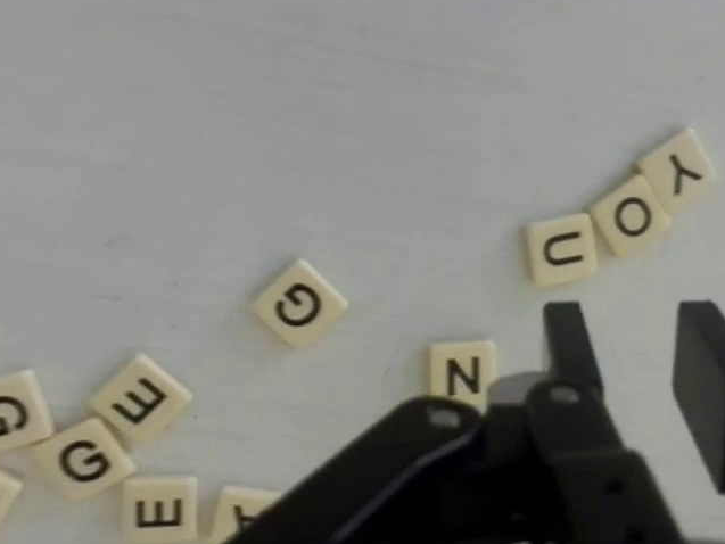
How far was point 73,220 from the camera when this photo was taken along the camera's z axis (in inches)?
8.52

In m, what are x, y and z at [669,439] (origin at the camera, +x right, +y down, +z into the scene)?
(0.096, 0.053, 0.252)

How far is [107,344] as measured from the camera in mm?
225

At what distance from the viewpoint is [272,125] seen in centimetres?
21.5

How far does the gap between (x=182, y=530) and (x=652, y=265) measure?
151 mm

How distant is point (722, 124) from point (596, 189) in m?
0.042

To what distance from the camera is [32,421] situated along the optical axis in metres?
0.225

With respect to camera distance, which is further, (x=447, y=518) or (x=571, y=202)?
(x=571, y=202)

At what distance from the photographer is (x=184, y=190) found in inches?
8.56

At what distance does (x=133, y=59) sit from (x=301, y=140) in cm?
4.3

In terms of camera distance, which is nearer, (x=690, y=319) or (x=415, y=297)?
(x=690, y=319)

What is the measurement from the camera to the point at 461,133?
0.221 m

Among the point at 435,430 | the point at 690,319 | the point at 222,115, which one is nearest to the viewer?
the point at 435,430

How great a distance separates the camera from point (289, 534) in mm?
99

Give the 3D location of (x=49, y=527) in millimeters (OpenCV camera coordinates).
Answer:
(-81, 67, 237)

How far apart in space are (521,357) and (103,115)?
0.127 meters

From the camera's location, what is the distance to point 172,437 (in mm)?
234

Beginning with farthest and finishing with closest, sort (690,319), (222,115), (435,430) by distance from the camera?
(222,115)
(690,319)
(435,430)

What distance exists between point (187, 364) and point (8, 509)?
59 millimetres

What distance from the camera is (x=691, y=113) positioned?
8.89 inches

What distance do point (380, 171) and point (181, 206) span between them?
51mm

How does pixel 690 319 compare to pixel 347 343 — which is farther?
pixel 347 343

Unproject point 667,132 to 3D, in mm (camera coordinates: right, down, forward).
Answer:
(86, -40, 227)
